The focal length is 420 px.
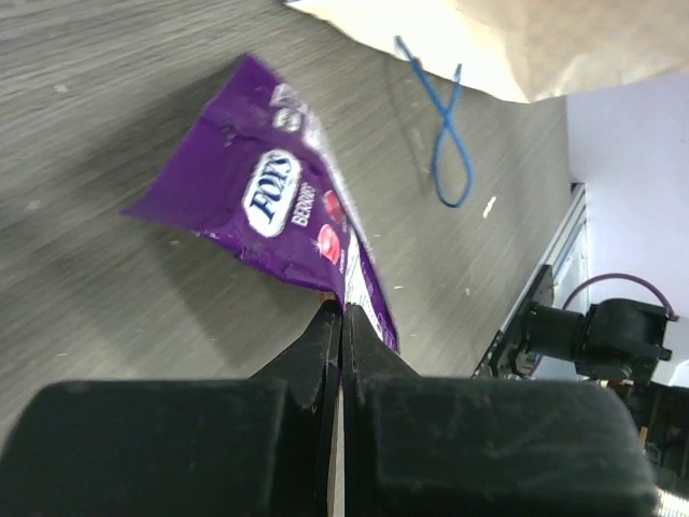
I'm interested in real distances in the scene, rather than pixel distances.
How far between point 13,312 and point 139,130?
82mm

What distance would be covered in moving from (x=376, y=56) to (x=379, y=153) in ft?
0.203

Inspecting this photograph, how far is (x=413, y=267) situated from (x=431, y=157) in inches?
3.53

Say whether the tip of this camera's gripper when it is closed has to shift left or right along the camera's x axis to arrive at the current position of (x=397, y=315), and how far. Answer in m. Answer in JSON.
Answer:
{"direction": "right", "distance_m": 0.044}

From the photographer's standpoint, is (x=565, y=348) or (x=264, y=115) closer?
(x=264, y=115)

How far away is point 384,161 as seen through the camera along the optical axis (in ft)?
0.969

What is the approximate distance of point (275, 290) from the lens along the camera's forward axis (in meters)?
0.235

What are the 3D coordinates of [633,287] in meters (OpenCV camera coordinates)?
(0.524, 0.048, 0.757)

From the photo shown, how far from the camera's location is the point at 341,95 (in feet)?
0.837

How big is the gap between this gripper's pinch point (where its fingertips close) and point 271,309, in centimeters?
9.4

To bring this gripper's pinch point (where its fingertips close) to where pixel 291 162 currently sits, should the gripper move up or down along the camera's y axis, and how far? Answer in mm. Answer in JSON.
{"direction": "up", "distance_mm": 58}

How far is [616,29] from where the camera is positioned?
333 millimetres

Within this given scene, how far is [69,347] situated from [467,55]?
13.39 inches

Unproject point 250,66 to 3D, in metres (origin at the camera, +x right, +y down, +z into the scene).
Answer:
(-0.045, -0.093, 0.200)

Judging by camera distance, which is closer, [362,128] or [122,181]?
[122,181]

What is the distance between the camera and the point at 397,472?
0.100 ft

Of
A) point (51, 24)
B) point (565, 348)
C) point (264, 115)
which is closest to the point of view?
point (51, 24)

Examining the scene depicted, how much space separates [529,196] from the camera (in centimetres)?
52.2

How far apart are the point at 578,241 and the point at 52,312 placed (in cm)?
76.7

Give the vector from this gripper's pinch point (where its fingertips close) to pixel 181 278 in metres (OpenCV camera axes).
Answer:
(-0.072, -0.009, 0.042)

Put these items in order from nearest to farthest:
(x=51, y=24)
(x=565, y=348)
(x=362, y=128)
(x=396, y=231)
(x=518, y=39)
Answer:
1. (x=51, y=24)
2. (x=362, y=128)
3. (x=396, y=231)
4. (x=518, y=39)
5. (x=565, y=348)

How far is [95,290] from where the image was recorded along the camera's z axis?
16.5cm

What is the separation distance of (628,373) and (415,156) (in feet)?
1.104

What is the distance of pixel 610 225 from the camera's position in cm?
73.0

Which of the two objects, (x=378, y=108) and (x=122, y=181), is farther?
(x=378, y=108)

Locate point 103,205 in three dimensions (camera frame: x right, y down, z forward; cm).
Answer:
(-9.4, -2.2, 16.4)

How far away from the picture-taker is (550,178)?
1.902 ft
